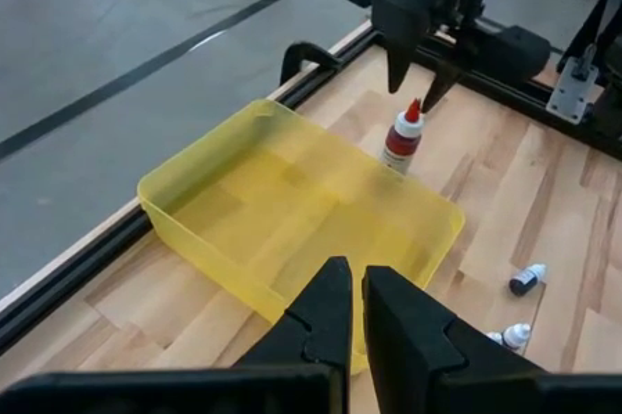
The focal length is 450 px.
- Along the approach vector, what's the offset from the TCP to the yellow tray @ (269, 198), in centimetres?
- Around 36.4 cm forward.
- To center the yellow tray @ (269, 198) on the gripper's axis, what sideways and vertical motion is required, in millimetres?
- Go 68 mm left and 109 mm down.
